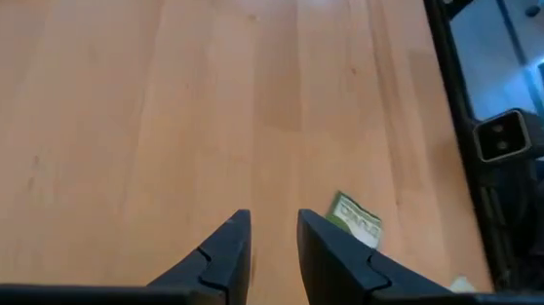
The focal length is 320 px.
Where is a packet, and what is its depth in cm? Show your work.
Pixel: (355, 221)
Endpoints: (331, 204), (381, 236)
Apparent span = sqrt((381 - 331)**2 + (236 - 204)**2) = 59 px
Physical span ~ 5.3 cm
Distance from the camera = focal length * physical span / apparent span = 320 * 5.3 / 59 = 28.7 cm
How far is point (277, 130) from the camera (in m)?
0.29
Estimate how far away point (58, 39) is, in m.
0.26
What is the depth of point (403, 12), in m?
0.41
